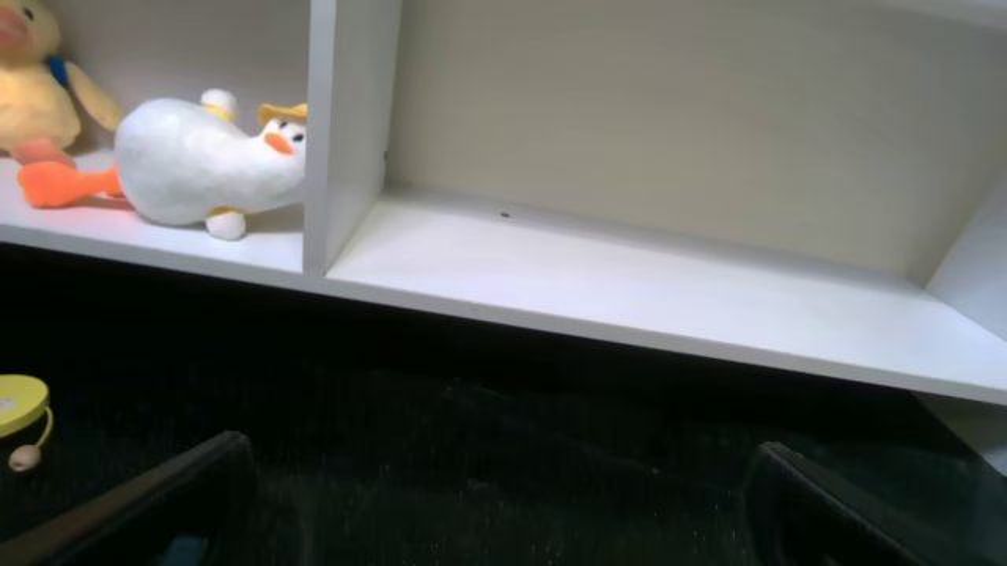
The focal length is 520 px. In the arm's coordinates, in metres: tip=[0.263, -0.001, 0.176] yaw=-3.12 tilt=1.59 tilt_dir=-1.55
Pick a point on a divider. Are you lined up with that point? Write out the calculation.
Divider: at (345, 142)
Going straight down, the gripper lands: below the picture
Offset right in the picture ≈ -0.097 m
Offset up in the picture ≈ 0.234 m
Picture right, in the arm's axes = (cos(yaw), sin(yaw)) = (cos(-3.12), sin(-3.12)) = (-1.000, -0.022)
Picture up, in the arm's axes = (-sin(yaw), cos(yaw)) = (0.022, -1.000)
Move = offset right · picture right + offset up · picture up = -0.097 · (-1.000, -0.022) + 0.234 · (0.022, -1.000) = (0.102, -0.232) m
Target = tip + move = (0.263, -0.001) + (0.102, -0.232) = (0.365, -0.233) m
Length of the move = √(0.102² + (-0.232)²) = 0.253 m
Lined up (within 0.02 m)? 0.253 ≥ 0.02, so no
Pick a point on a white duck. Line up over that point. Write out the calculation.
White duck: at (203, 158)
Going straight down, the gripper lands: below the picture
Offset right in the picture ≈ -0.174 m
Offset up in the picture ≈ 0.221 m
Picture right, in the arm's axes = (cos(yaw), sin(yaw)) = (cos(-3.12), sin(-3.12)) = (-1.000, -0.022)
Picture up, in the arm's axes = (-sin(yaw), cos(yaw)) = (0.022, -1.000)
Move = offset right · picture right + offset up · picture up = -0.174 · (-1.000, -0.022) + 0.221 · (0.022, -1.000) = (0.179, -0.217) m
Target = tip + move = (0.263, -0.001) + (0.179, -0.217) = (0.442, -0.218) m
Length of the move = √(0.179² + (-0.217)²) = 0.281 m
Already lined up (within 0.02 m)? 0.281 ≥ 0.02, so no
